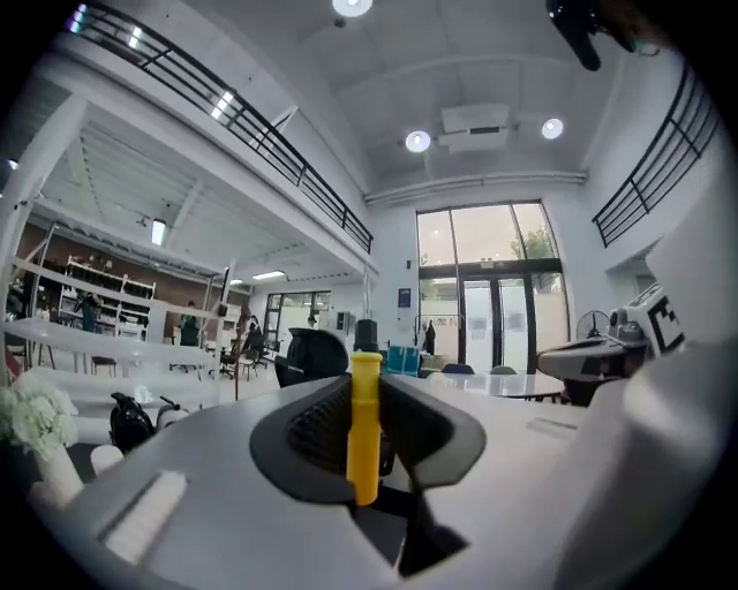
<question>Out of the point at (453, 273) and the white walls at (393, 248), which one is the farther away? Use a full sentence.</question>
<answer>Comparing the white walls at (393, 248) and the point at (453, 273), the more distant object is the white walls at (393, 248).</answer>
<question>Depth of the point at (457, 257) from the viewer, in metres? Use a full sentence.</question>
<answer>From where the picture was taken, the point at (457, 257) is about 4.053 metres away.</answer>
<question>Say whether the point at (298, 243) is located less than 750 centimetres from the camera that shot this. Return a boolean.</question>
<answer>True</answer>
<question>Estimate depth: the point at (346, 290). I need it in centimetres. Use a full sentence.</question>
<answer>From the viewpoint of this photo, the point at (346, 290) is 496.4 centimetres away.</answer>
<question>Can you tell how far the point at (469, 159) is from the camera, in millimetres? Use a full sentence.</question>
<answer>Relative to the camera, the point at (469, 159) sits at a depth of 3677 millimetres.</answer>
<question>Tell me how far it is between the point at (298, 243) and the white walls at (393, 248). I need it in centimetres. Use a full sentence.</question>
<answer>The distance of the point at (298, 243) from the white walls at (393, 248) is about 256.0 centimetres.</answer>
